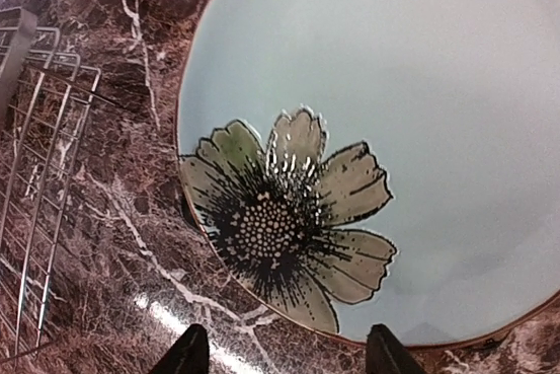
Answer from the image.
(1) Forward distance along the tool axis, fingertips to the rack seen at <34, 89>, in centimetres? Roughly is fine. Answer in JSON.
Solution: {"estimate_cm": 27}
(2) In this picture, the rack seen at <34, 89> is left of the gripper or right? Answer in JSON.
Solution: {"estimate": "left"}
